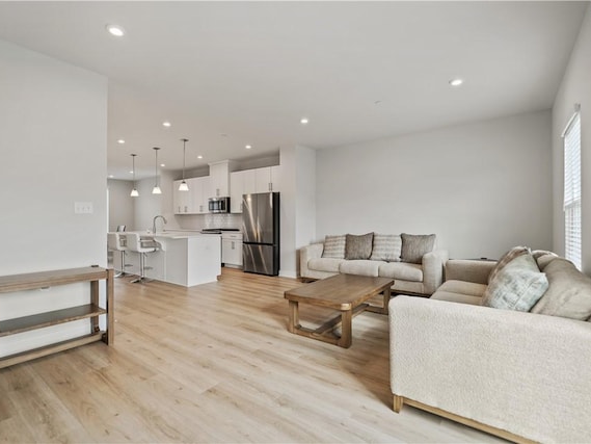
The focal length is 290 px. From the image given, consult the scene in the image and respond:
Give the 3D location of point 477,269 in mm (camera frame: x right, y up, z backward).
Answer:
(2169, -573, -3613)

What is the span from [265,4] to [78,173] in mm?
2262

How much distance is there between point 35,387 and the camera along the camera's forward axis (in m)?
1.96

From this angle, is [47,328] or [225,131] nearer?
[47,328]

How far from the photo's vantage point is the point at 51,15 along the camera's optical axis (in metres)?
2.05

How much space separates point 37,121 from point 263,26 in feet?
6.99

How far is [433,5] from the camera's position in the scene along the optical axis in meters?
2.08

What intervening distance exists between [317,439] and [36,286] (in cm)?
233

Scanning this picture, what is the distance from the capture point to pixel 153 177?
9.83 m

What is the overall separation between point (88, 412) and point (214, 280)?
377 cm

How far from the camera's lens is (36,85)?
2.49 m

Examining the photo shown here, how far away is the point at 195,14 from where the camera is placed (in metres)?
2.09

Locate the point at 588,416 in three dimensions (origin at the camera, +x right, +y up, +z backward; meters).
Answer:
(1.29, -0.86, -1.36)

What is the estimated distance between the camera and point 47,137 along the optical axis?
99.8 inches

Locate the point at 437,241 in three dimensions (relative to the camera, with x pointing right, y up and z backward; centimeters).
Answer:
(235, -33, -497)

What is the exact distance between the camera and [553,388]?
1408mm

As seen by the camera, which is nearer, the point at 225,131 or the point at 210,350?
the point at 210,350

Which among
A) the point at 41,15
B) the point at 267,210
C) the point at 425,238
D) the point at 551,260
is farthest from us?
the point at 267,210

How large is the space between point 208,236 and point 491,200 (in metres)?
4.70

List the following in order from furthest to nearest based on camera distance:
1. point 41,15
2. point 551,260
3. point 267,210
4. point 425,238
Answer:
point 267,210
point 425,238
point 551,260
point 41,15

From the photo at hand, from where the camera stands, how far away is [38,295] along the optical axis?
8.27ft

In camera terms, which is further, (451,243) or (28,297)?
(451,243)

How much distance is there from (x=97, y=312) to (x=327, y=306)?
209 centimetres
